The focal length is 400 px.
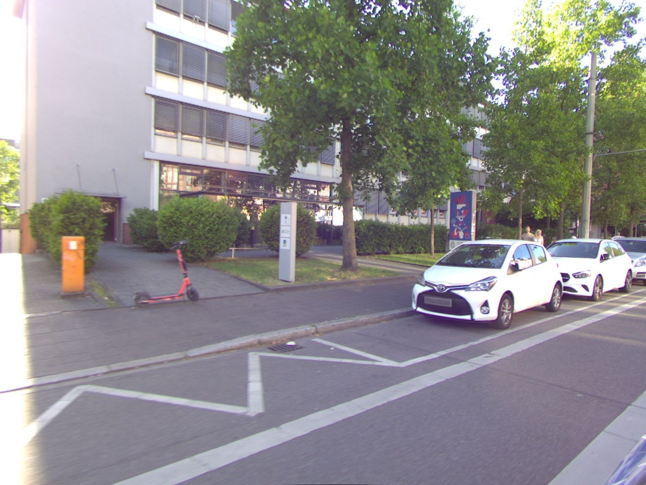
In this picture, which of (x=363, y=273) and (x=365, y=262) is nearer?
(x=363, y=273)

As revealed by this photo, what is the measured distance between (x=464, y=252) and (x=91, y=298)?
7.62 m

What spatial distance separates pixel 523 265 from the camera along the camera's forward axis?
716 centimetres

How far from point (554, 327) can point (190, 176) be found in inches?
790

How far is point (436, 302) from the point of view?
6991 millimetres

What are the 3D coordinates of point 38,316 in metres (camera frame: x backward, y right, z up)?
(-6.89, -4.79, -1.19)

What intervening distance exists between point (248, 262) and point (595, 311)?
10557 mm

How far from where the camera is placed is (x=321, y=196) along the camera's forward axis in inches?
1022

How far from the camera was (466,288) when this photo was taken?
22.1 feet

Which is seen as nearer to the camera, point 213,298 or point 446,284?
point 446,284

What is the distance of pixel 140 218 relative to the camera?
18321mm

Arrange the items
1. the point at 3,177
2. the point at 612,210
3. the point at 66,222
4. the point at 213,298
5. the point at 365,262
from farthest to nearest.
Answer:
the point at 3,177
the point at 612,210
the point at 365,262
the point at 66,222
the point at 213,298

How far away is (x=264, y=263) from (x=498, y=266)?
8.54m

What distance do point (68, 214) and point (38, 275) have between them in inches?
93.2

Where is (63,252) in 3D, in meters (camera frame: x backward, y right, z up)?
(-8.00, -5.08, -0.19)

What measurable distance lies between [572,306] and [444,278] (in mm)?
4021

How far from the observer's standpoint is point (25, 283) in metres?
9.92

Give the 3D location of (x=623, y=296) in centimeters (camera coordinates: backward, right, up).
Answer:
(-1054, 806, -140)

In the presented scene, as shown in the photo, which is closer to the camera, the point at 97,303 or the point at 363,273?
the point at 97,303

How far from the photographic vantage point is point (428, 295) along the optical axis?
23.5ft

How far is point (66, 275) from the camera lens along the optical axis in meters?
8.15

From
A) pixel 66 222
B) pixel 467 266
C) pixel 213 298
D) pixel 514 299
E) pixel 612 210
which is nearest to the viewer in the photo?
pixel 514 299

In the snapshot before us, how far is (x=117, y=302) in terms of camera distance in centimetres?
802
